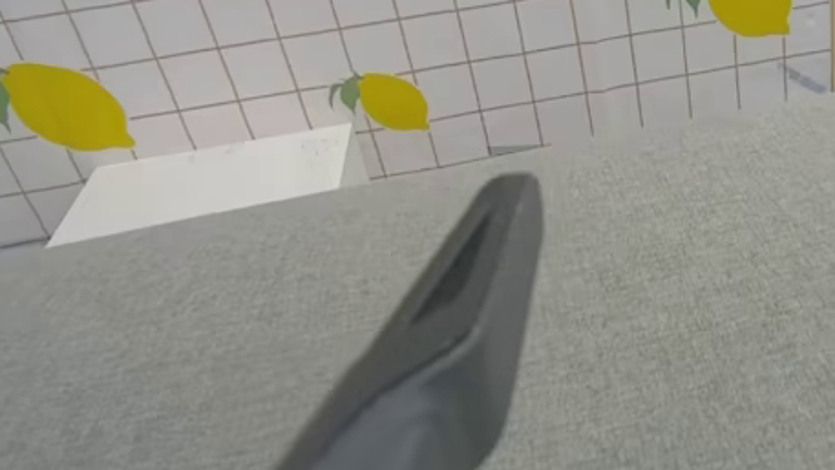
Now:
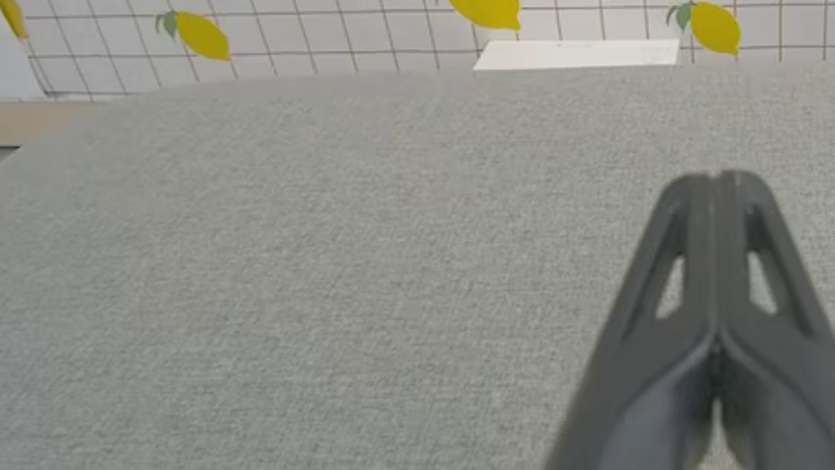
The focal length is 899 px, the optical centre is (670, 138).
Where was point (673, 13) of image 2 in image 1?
[335, 93]
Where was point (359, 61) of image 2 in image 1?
out of view
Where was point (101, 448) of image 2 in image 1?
out of view
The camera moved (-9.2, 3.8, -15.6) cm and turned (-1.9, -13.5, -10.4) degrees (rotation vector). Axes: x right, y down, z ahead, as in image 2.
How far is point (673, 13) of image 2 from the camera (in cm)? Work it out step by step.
Match in image 1: (335, 93)
Lens distortion: small
Without the rotation = (335, 93) rotated by (1.9, 13.5, 10.4) degrees = (574, 28)
Shift in x = 574 - 673 = -99 px
Pixels from centre = 574 - 670 = -96 px
Depth = (focal length * move right - pixels from centre * move ahead) / shift = (899 * (-9.2) - (-96) * (-15.6)) / (-99) = (-8270.8 - 1497.6) / (-99) = -9768.4 / (-99) = 98.7 cm
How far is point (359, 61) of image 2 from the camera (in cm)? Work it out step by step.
Match in image 1: out of view, so can't triangulate
Depth by eye ~ 104.6 cm
